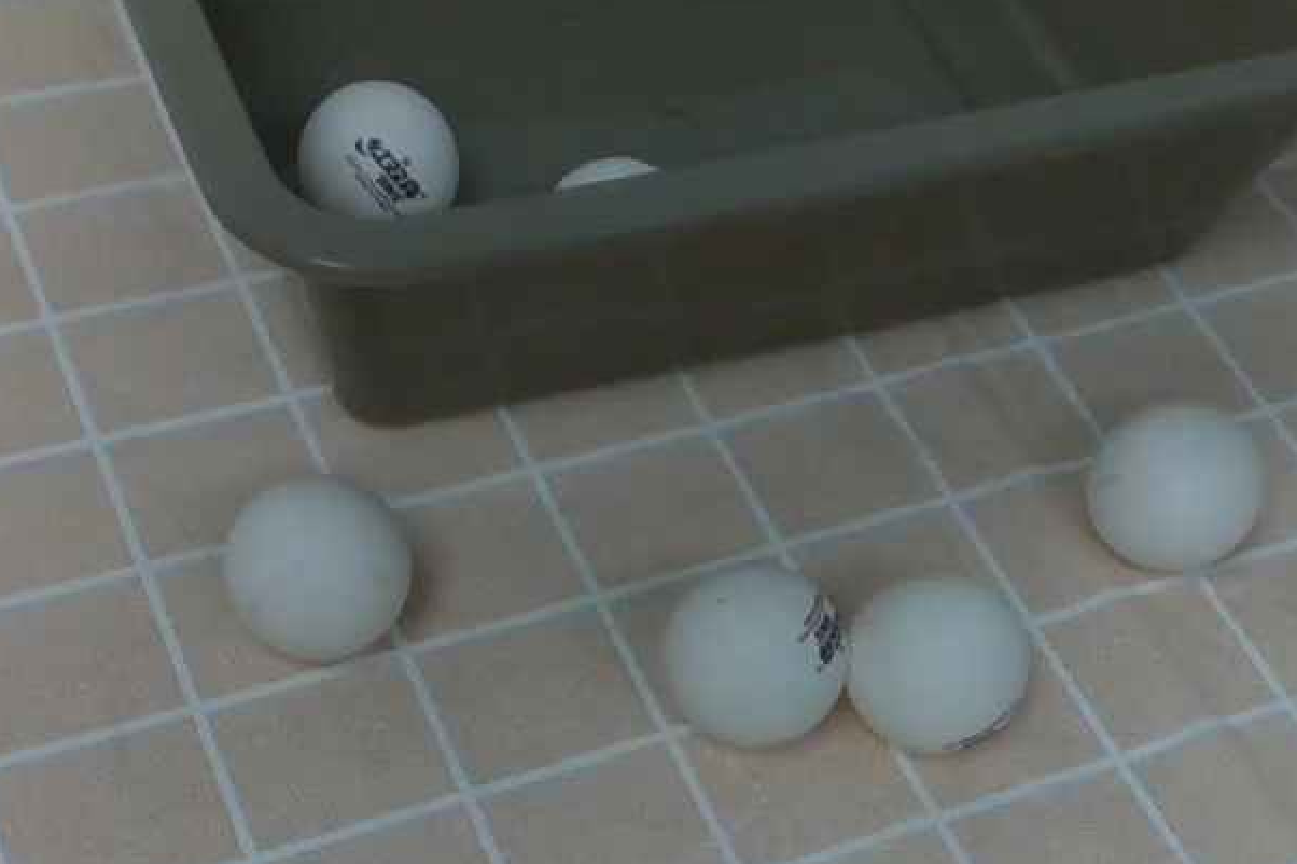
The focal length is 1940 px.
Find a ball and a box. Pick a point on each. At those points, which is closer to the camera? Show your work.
Ball: pixel (317, 548), depth ≈ 40.3 cm
Box: pixel (1046, 14), depth ≈ 57.6 cm
Comparison: 40.3 < 57.6
Closer: ball
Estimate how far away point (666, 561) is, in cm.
45.9
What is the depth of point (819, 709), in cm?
41.3
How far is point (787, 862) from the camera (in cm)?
41.7
